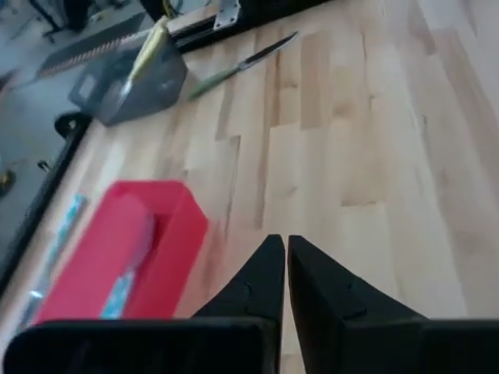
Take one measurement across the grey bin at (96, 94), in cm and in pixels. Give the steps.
Actual size ≈ 21.6 cm
Opposite edges: (71, 100), (184, 63)
Size in pixels = √((184 − 71)² + (100 − 63)²) = 119 px
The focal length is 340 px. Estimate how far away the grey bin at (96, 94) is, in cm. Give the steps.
Distance = focal length × actual size / size in pixels = 340 × 21.6 / 119 = 61.7 cm
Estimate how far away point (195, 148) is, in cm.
50.4
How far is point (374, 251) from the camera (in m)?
0.310
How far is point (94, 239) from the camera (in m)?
0.401
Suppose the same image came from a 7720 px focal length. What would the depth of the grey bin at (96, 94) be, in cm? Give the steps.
Distance = focal length × actual size / size in pixels = 7720 × 21.6 / 119 = 1401.3 cm
